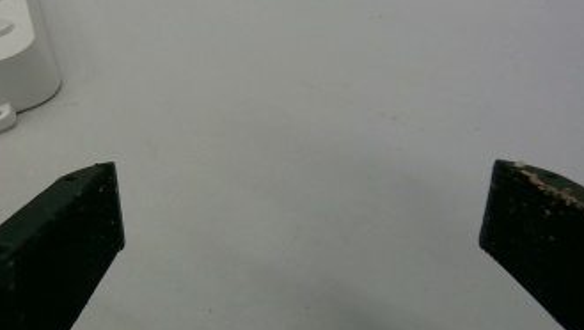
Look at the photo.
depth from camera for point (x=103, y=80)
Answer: Around 20.5 cm
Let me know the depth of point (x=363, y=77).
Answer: Around 21.4 cm
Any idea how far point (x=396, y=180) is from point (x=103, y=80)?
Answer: Around 16.2 cm
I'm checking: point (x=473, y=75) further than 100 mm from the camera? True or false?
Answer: True
